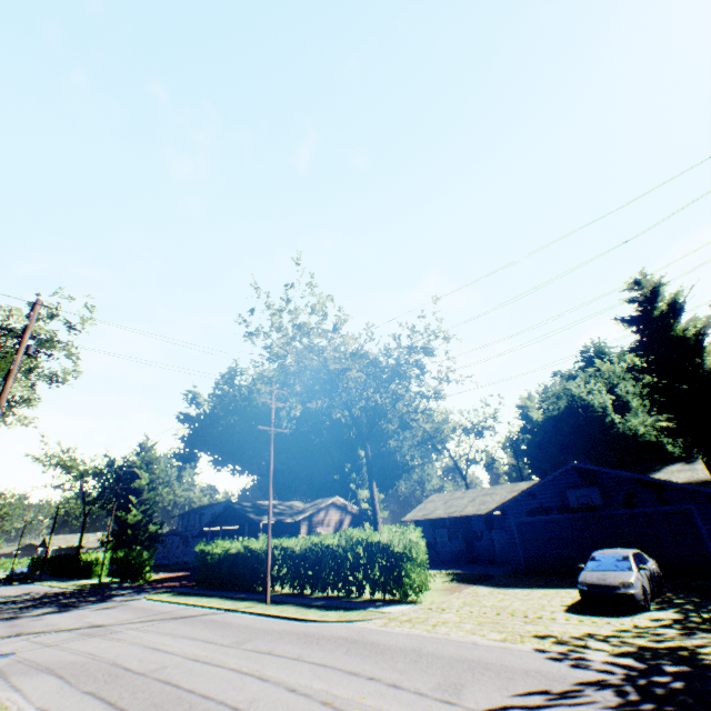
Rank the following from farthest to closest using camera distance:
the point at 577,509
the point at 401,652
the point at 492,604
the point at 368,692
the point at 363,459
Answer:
the point at 363,459, the point at 577,509, the point at 492,604, the point at 401,652, the point at 368,692

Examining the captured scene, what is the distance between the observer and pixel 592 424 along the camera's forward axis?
47.1m

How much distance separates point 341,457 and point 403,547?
159ft

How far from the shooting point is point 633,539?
18.5 m

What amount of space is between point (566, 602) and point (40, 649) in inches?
789

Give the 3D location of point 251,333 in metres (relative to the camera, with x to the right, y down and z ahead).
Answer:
(-11.19, -2.33, 38.31)

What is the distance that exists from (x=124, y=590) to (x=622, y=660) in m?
34.4

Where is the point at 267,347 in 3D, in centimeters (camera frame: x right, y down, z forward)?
(-977, -92, 3934)

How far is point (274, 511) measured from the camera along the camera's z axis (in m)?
38.1

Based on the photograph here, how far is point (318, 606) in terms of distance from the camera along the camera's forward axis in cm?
1642

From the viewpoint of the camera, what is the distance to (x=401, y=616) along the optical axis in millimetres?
13578

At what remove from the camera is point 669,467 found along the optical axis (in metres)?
24.8

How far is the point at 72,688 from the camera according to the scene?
30.8 feet

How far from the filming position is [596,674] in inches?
297

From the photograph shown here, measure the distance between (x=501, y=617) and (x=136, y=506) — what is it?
178ft

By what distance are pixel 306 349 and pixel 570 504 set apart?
28.0 metres

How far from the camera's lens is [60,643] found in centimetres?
1395

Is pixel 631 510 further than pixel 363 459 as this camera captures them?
No

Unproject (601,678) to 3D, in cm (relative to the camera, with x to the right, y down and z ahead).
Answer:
(510, 670, 738)

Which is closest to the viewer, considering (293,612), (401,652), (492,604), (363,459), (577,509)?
(401,652)

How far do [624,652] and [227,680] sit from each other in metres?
9.78

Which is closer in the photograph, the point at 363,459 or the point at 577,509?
the point at 577,509

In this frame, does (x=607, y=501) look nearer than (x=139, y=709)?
No
